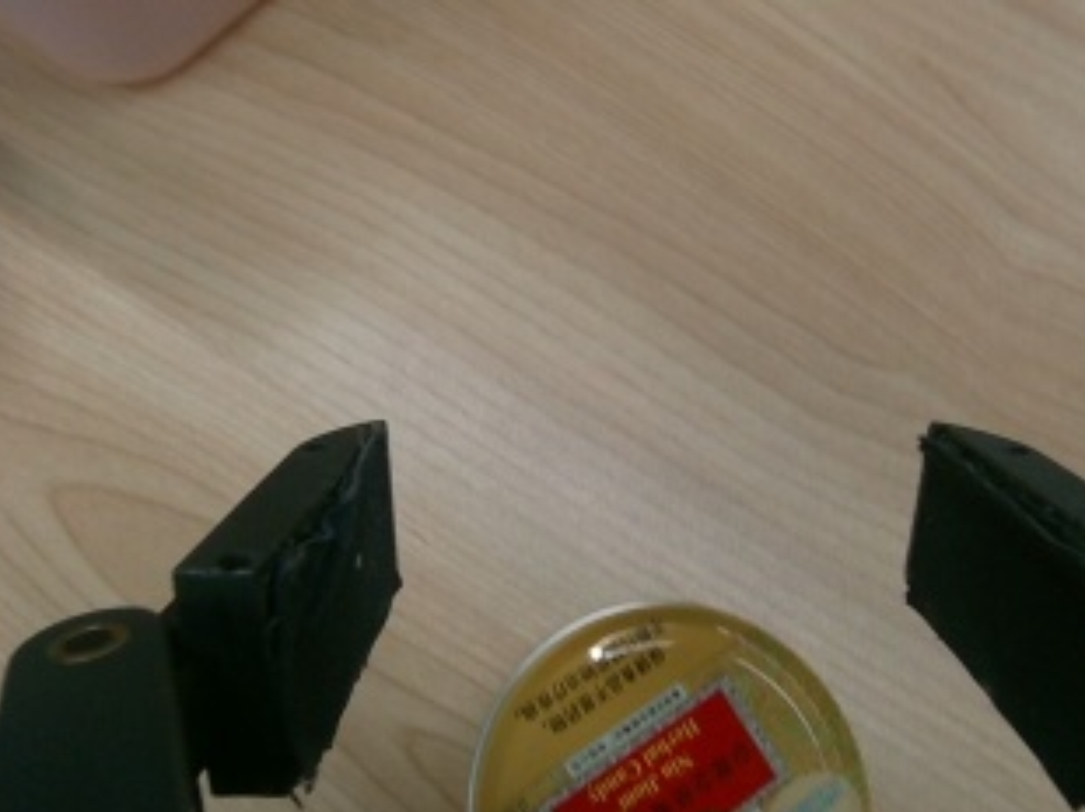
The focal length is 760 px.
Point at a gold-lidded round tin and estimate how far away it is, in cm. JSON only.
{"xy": [670, 726], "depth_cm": 12.9}
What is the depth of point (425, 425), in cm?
17.1
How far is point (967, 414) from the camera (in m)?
0.188
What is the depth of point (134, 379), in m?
0.167
